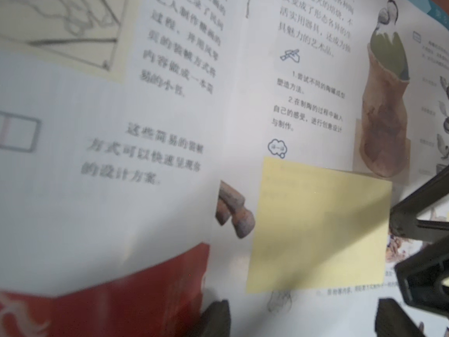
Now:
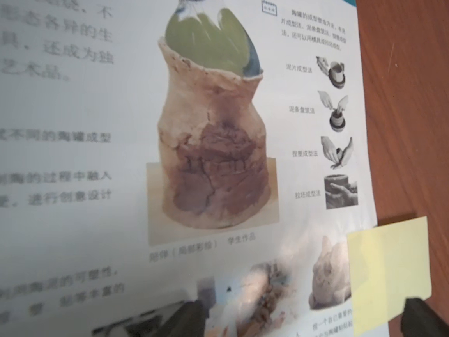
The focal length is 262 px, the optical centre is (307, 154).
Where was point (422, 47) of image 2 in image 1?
out of view
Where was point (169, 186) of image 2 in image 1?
[364, 136]
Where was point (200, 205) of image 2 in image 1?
[374, 155]
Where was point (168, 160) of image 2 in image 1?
[364, 120]
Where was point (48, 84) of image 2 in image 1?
[324, 57]
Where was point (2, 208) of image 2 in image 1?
[302, 121]
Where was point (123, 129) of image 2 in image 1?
[349, 93]
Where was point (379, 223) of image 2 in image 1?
out of view
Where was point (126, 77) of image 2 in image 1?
[353, 63]
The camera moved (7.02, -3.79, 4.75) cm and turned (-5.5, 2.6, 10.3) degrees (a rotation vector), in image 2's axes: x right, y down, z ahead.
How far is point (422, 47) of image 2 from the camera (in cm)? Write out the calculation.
Match in image 1: out of view, so can't triangulate
Estimated depth ≈ 20.8 cm
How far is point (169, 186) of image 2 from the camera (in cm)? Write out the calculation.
Match in image 1: (364, 136)
Lens distortion: small
Without the rotation = (364, 136) rotated by (5.5, -2.6, -10.3) degrees = (346, 102)
Disparity in x = 346 - 169 = 177 px
Pixels from centre = 346 - 307 = 39 px
Depth = (focal length · move right - pixels from centre · move ahead) / disparity = (262 · 7.02 - 39 · 4.75) / 177 = (1839.24 - 185.25) / 177 = 1653.99 / 177 = 9.3 cm
